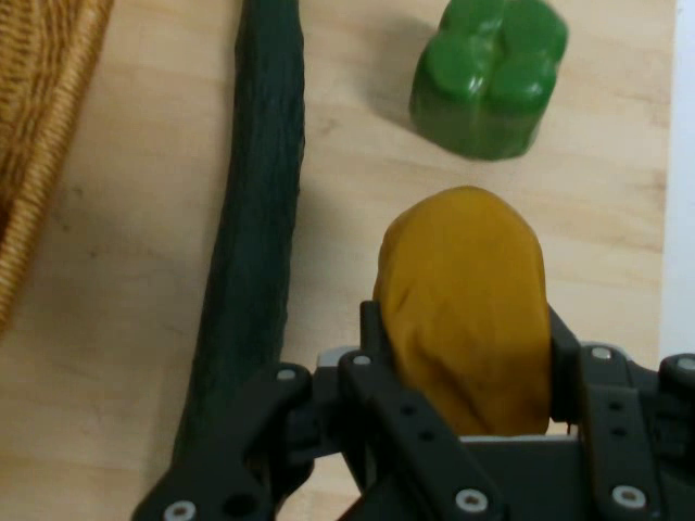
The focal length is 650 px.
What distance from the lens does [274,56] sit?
1.035ft

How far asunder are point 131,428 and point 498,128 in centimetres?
21.7

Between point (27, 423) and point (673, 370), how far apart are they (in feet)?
0.876

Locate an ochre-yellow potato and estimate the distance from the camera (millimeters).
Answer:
(468, 304), 167 millimeters

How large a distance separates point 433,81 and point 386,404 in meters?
0.200

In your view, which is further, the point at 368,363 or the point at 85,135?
the point at 85,135

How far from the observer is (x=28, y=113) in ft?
1.028

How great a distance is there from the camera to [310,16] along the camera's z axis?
353 millimetres

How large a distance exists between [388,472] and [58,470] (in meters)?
0.235

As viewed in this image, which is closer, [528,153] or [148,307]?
[148,307]

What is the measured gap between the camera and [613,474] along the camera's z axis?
9.7cm

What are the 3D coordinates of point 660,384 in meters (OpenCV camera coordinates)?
(0.069, 0.028, 0.147)

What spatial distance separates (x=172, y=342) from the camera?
312 mm

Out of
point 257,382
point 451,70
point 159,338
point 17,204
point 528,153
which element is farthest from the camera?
point 528,153

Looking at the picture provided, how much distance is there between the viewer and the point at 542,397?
0.157 metres

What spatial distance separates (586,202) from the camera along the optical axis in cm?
36.0

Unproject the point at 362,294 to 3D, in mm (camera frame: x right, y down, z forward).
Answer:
(7, 18, 331)

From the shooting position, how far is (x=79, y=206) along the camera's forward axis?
31.7 centimetres

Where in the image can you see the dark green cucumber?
(255, 228)
